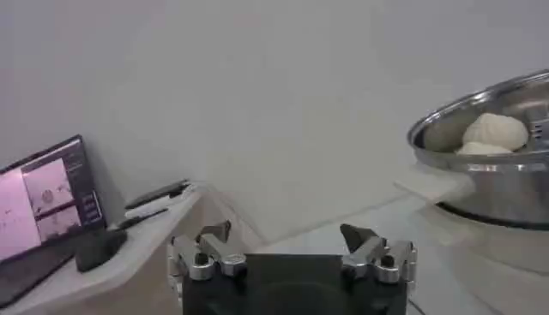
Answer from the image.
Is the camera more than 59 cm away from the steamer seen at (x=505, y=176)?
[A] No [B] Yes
A

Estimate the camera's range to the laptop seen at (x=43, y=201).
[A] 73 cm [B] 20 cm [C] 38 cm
A

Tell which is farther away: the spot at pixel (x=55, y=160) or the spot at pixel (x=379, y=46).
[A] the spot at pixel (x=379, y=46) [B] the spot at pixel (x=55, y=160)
B

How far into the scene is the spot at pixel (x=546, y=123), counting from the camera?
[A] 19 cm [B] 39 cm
B

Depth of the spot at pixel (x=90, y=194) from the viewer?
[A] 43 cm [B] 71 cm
B

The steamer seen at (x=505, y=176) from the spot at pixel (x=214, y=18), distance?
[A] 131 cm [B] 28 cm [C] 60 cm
C

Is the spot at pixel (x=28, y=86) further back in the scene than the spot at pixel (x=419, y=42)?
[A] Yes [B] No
A

